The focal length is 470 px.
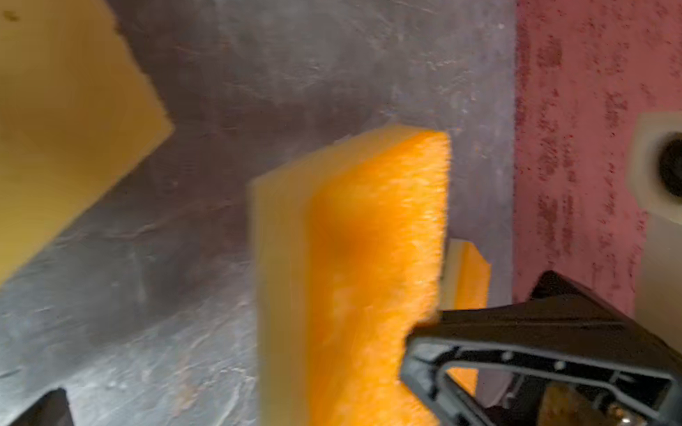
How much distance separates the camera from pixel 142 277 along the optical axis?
0.185 metres

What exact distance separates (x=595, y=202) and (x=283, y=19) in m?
0.540

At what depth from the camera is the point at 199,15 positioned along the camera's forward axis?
19.4 centimetres

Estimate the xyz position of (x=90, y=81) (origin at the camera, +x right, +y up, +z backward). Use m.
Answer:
(-0.080, 0.039, -0.140)

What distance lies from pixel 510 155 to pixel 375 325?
524 mm

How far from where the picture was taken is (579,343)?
15.9 cm

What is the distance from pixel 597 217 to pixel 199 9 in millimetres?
596

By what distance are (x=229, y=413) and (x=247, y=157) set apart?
113 millimetres

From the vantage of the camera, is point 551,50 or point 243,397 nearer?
point 243,397

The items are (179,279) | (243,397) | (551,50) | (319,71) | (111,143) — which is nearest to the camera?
(111,143)

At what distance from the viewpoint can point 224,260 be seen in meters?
0.221

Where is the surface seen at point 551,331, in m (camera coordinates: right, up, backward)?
(0.066, -0.034, -0.163)

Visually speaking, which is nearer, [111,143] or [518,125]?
[111,143]

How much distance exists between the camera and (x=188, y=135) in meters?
0.196

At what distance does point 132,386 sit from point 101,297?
0.037m

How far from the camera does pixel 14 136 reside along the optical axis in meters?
0.125

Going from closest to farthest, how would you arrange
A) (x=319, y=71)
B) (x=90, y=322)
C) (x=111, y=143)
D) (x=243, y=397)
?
1. (x=111, y=143)
2. (x=90, y=322)
3. (x=243, y=397)
4. (x=319, y=71)

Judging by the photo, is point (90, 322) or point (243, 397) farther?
point (243, 397)

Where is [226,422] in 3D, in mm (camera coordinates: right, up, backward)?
(-55, -89, -231)

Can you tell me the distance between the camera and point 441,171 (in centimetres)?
14.4

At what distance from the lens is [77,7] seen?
0.434 feet

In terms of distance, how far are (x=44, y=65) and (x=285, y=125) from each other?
13.3cm

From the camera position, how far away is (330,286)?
0.357ft
